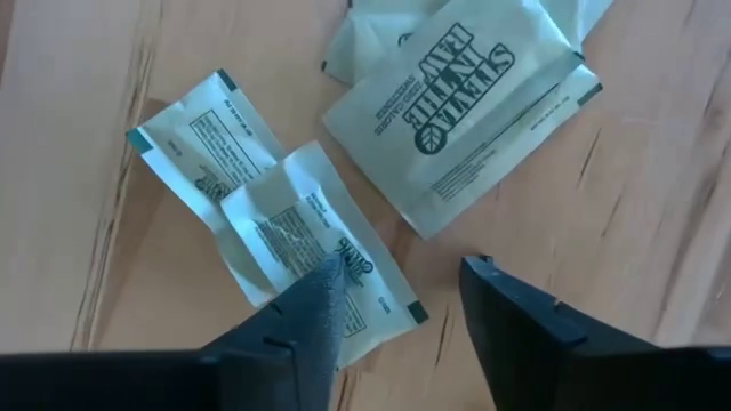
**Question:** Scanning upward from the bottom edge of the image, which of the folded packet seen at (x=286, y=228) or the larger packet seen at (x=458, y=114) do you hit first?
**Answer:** The folded packet.

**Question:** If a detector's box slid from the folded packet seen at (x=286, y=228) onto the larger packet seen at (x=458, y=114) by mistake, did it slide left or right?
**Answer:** Right.

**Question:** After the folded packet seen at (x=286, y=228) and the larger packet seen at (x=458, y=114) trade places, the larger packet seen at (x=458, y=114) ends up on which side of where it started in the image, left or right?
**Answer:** Left.

